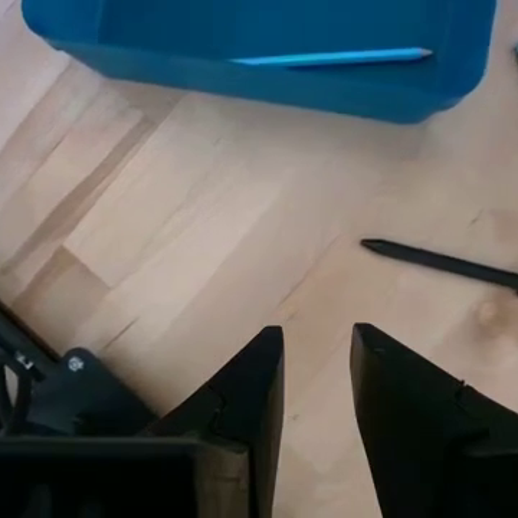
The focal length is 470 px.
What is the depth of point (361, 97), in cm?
27.0
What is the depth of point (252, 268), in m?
0.312
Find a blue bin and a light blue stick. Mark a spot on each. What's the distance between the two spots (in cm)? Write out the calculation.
Blue bin: at (164, 28), depth ≈ 32.0 cm
Light blue stick: at (392, 55), depth ≈ 30.2 cm
Difference in the image plane ≈ 15.4 cm
Depth difference = 32.0 - 30.2 = 1.8 cm
Total distance = sqrt(difference in the image plane^2 + depth difference^2) = sqrt(15.4^2 + 1.8^2) = 15.5 cm
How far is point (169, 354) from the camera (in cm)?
31.6
